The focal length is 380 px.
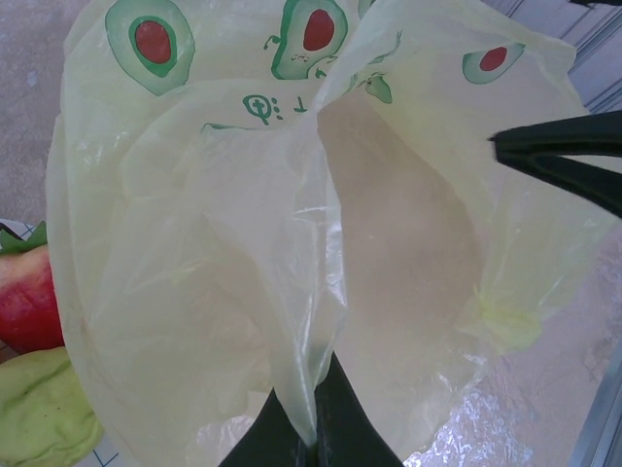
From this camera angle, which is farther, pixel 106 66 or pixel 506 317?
pixel 506 317

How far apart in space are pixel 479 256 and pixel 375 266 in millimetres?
103

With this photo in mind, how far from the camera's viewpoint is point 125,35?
0.170 meters

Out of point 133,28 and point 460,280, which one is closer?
point 133,28

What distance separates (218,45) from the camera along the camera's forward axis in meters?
0.204

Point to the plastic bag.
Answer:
(292, 243)

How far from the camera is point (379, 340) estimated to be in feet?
0.997

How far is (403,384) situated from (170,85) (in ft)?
0.866

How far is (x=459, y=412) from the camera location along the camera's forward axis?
298 millimetres

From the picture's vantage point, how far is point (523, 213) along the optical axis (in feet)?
1.112

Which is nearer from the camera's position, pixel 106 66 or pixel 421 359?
pixel 106 66

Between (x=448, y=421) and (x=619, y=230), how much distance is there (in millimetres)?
302

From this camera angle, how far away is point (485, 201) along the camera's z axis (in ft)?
1.145

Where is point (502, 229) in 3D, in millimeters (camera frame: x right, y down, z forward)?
(177, -2, 340)

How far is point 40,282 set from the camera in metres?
0.217

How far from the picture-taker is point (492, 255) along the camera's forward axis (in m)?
0.343

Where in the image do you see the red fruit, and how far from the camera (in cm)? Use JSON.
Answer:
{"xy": [24, 297], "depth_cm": 21.5}

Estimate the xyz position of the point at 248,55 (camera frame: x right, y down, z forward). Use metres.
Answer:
(-0.034, -0.102, 0.220)

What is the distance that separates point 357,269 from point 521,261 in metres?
0.151
